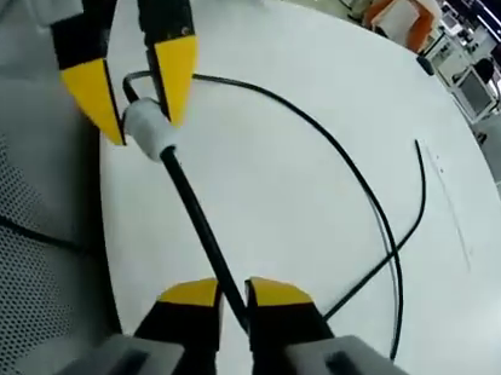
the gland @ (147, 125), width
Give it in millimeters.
19 mm
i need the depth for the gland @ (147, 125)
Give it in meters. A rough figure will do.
0.11 m
